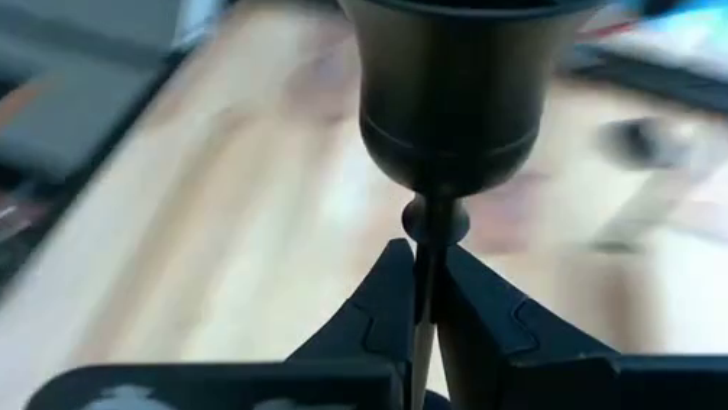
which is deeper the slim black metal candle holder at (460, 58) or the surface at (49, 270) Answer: The surface at (49, 270).
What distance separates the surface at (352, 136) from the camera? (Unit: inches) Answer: 19 inches.
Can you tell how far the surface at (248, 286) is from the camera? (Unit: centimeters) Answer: 38 centimeters.
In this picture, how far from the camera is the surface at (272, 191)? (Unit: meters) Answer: 0.43 meters.
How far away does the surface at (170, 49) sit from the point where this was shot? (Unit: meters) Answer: 0.52 meters.
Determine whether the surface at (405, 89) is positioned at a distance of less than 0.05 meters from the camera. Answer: No.
